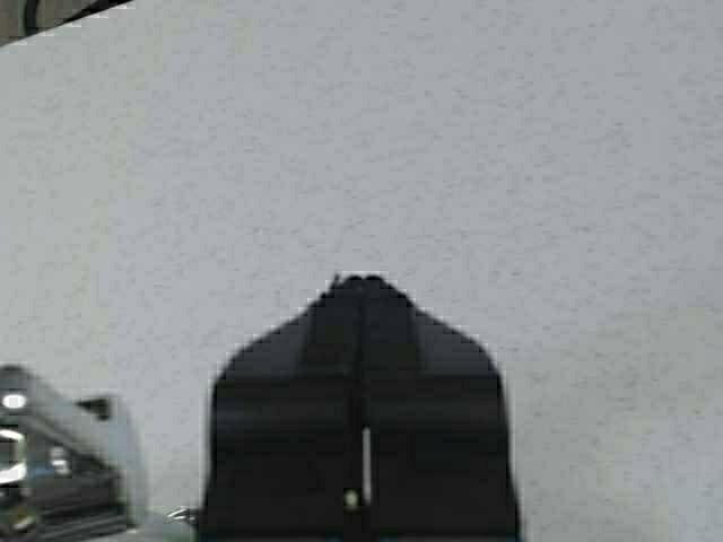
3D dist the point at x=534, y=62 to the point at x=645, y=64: 6.7 centimeters
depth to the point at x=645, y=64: 44.1 centimeters
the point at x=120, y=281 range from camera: 44.0 centimeters
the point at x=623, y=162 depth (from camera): 41.4 centimeters
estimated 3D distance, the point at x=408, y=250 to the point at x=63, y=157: 26.8 centimeters
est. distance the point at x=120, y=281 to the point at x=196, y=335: 6.7 centimeters
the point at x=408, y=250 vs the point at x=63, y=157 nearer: the point at x=408, y=250
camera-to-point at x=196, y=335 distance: 41.3 centimeters
